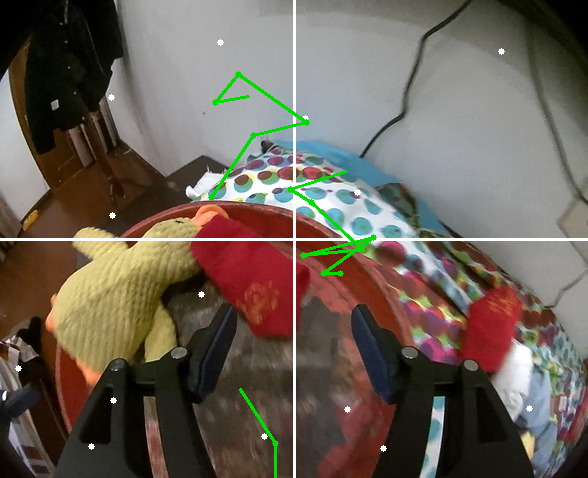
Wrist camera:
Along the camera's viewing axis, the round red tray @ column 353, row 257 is 18.8 centimeters out.
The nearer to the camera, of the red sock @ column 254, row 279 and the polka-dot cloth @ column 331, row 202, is the red sock.
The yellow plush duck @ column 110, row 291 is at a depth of 12.9 centimeters.
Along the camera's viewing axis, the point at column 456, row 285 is 20.1 centimeters out.
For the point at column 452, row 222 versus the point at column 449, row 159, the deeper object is the point at column 452, row 222.
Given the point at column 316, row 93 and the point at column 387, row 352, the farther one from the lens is the point at column 316, row 93.
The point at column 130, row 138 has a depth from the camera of 127.3 centimeters.
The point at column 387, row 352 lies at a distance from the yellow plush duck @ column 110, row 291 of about 18.3 centimeters.
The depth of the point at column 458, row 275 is 21.9 centimeters.
